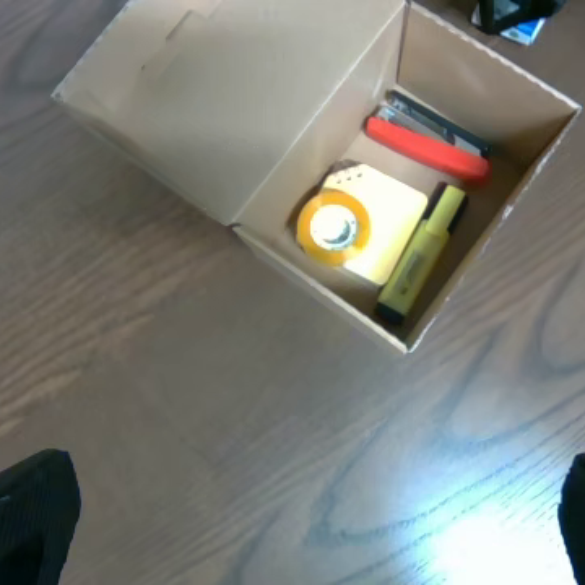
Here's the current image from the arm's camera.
(1) How much should the hand move in the plane normal to the approach direction to point right at the flap lid at <207, 75>? I need it in inches. Use a full sentence.
Solution: Lining the jaws up with the flap lid at <207, 75> requires a translation of 2.9 inches left and 1.9 inches up.
(2) How far in the gripper's pointing direction does the flap lid at <207, 75> lie beyond the fingertips? I need it in inches. Use a full sentence.
Solution: The remaining forward travel before the fingers are even with the flap lid at <207, 75> is 12.3 inches.
(3) What lateral correction lines the TCP up with the yellow tape roll at <333, 226>? I need it in inches. Use a full sentence.
Solution: I need to move sideways to line up with the yellow tape roll at <333, 226>, and the move is 0.6 inches right.
(4) Estimate how far from the lens the yellow tape roll at <333, 226> is. I need it in inches. Use a full sentence.
Solution: The distance between the camera and the yellow tape roll at <333, 226> comes out to 15.8 inches.
